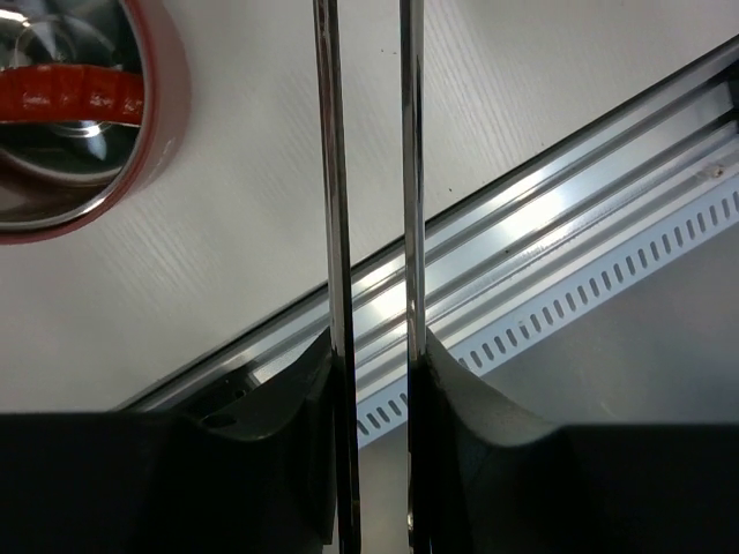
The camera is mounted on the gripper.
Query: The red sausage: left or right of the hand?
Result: Left.
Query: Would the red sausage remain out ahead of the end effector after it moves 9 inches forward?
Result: No.
